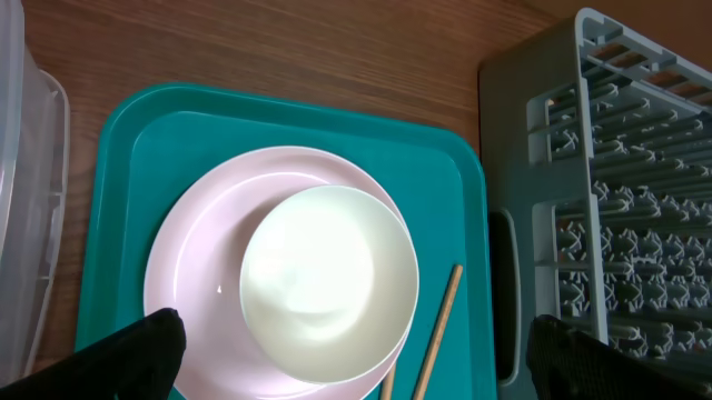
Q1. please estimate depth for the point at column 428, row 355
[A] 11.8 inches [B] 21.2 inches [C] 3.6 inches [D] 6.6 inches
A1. [A] 11.8 inches

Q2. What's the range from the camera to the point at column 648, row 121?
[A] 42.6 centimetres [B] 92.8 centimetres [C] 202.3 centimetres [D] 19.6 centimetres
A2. [A] 42.6 centimetres

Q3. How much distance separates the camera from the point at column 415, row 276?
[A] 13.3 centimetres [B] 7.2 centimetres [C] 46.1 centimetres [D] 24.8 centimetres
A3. [D] 24.8 centimetres

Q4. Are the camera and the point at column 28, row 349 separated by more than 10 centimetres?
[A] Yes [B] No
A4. [A] Yes

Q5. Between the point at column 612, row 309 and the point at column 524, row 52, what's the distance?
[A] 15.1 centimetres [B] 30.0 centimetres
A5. [B] 30.0 centimetres

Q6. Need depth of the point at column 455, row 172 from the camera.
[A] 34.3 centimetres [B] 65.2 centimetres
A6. [A] 34.3 centimetres

